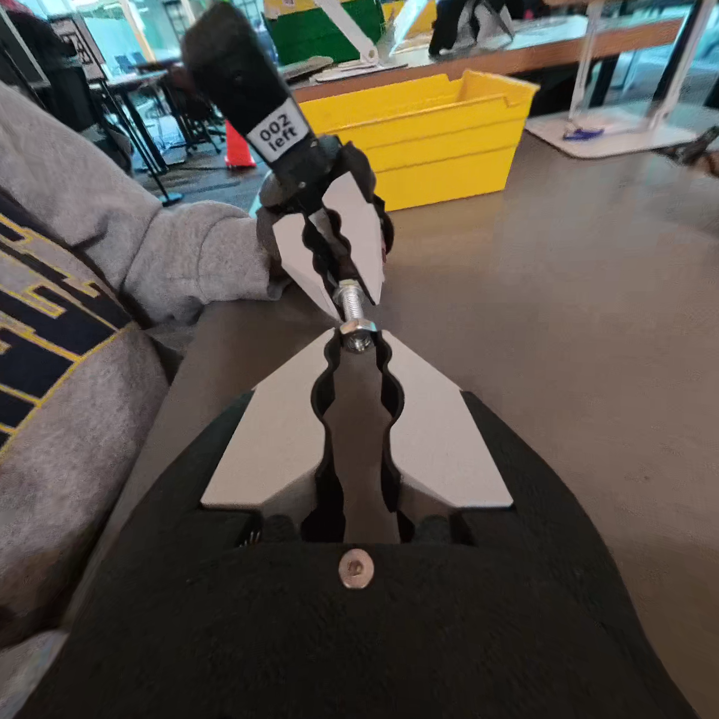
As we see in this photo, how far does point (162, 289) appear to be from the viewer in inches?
12.04

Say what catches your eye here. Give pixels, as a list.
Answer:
- thread (352, 307)

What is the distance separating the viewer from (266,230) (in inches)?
8.62

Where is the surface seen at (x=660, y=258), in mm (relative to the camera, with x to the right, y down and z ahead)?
(268, -90, 268)

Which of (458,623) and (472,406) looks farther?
(472,406)

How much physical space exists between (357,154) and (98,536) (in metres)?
0.33

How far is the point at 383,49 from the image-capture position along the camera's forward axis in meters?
0.62

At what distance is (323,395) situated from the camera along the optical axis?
0.338 feet

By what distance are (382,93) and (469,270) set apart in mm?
360

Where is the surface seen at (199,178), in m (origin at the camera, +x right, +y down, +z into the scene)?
(-1.634, -1.848, 3.072)

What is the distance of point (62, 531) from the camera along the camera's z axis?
199 mm

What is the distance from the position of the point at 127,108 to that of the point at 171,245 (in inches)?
163.00

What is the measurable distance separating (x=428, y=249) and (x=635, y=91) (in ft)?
12.54

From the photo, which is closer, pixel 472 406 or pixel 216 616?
pixel 216 616

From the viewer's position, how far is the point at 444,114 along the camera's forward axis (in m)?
0.32

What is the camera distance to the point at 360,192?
0.619 ft

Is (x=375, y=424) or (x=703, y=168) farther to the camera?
(x=703, y=168)

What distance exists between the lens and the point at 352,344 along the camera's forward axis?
0.477 ft
